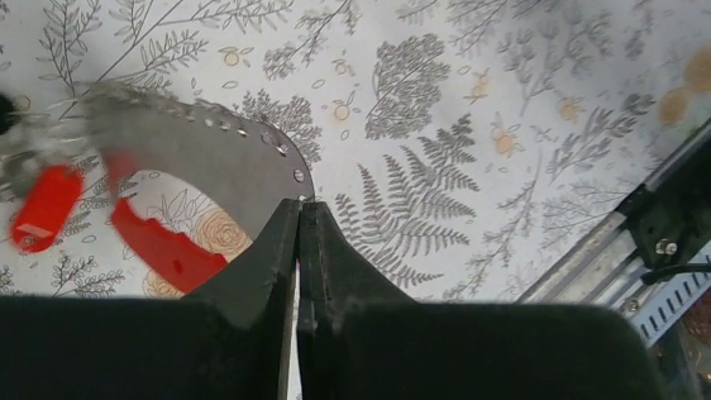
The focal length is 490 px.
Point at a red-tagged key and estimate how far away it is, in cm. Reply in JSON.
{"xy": [43, 217], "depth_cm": 24.8}
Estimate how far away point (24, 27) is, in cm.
23.6
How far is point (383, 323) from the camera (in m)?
0.032
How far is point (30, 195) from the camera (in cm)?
24.7
